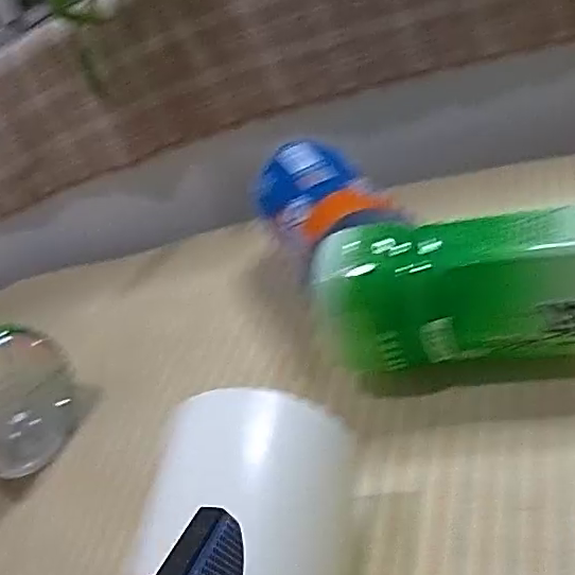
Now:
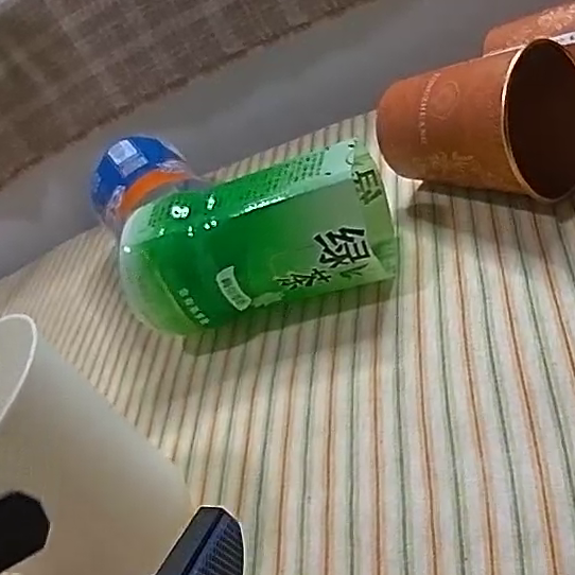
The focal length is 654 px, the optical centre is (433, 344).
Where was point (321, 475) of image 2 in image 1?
[529, 556]
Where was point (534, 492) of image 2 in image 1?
out of view
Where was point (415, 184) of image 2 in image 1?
out of view
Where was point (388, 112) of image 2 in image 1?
out of view
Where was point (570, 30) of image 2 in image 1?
out of view
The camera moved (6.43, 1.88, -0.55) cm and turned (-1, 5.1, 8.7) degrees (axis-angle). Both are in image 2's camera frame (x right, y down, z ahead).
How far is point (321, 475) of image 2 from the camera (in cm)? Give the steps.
Same point in image 1: (529, 556)
Lens distortion: too large to triangulate
Estimated depth ≈ 22.8 cm
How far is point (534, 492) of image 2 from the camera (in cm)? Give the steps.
Same point in image 1: out of view, so can't triangulate
Estimated depth ≈ 19.7 cm
